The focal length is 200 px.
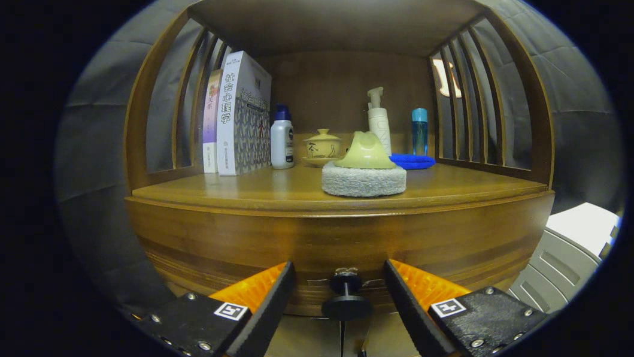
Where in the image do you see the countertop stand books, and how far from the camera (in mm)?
(238, 115), 284 mm

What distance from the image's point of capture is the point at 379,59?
426 mm

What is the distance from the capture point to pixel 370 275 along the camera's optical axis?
0.136m

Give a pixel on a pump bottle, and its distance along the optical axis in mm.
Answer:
(378,121), 378 mm

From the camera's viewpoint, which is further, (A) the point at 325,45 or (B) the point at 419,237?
(A) the point at 325,45

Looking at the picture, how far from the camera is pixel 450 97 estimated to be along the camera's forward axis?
33.6cm

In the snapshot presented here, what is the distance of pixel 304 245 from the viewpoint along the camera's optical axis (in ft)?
0.451

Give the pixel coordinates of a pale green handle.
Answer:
(364, 153)

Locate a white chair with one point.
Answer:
(564, 256)

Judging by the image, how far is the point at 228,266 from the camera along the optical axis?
0.484 ft

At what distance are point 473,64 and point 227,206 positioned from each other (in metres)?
0.469

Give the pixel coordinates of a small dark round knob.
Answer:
(346,301)

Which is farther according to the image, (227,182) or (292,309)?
(227,182)

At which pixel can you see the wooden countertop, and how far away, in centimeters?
[235,187], 19.4 centimeters

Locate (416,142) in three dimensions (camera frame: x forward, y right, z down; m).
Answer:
(0.376, 0.211, -0.089)

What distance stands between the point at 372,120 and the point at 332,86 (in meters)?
0.168

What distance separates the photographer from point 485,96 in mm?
223

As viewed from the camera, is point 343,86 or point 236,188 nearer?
point 236,188

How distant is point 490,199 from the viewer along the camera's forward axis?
0.124 m

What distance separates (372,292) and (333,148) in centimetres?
28.3

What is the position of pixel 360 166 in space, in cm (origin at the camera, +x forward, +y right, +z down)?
(15.1, 3.4, -1.1)

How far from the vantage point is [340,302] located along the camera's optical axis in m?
0.098

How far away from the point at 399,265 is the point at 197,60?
458 mm
